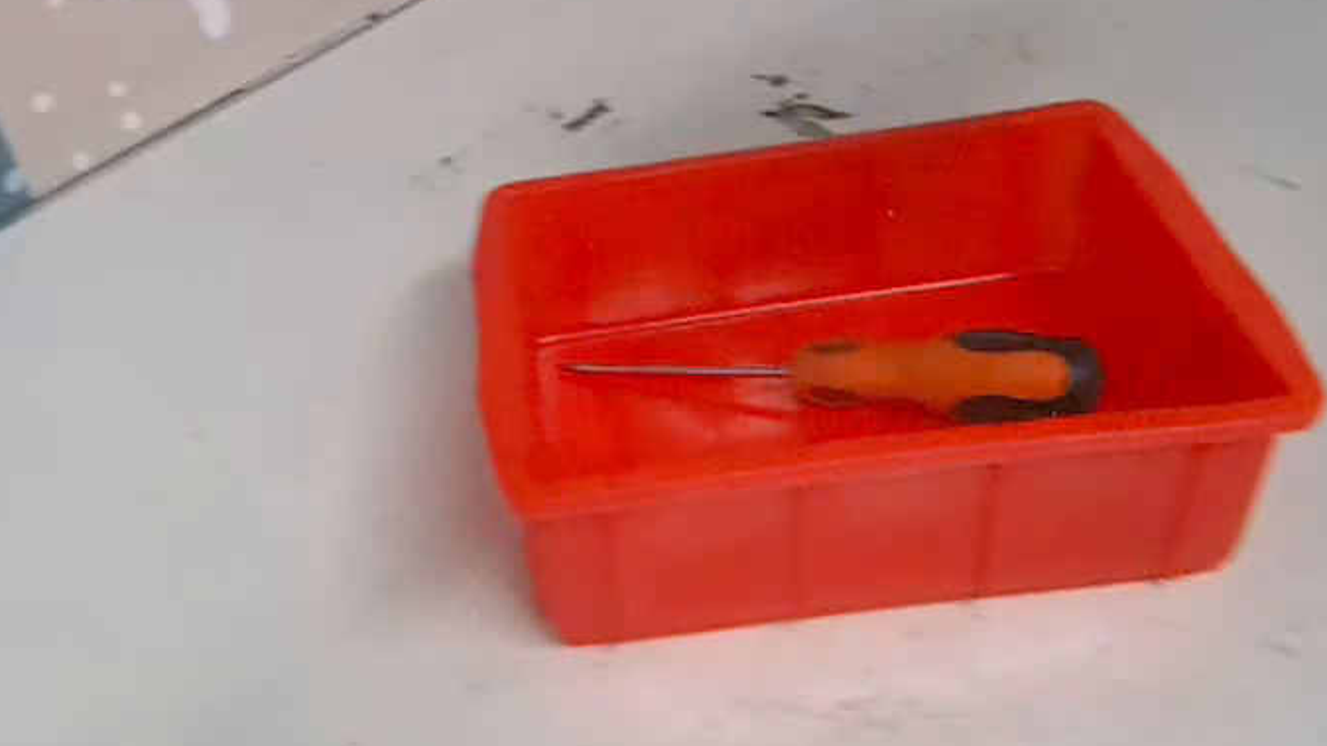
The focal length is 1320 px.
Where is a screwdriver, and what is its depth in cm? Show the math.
Position in the image: (991, 376)
Endpoints: (642, 375), (1103, 375)
Apparent span = 1103 - 642 = 461 px
True span ~ 12.7 cm
Depth = focal length * true span / apparent span = 1320 * 12.7 / 461 = 36.4 cm
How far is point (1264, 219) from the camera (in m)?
0.44
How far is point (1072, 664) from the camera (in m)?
0.32
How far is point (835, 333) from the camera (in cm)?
40.3
